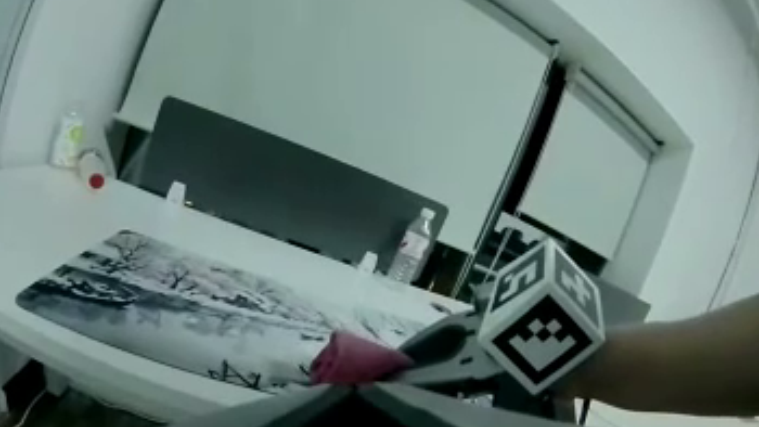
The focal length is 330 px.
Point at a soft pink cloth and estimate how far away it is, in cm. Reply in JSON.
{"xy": [348, 358], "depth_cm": 28.3}
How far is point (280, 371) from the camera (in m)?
0.368
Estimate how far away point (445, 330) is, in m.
0.310
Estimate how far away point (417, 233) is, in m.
0.826
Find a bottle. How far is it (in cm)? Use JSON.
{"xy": [415, 248], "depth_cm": 82.4}
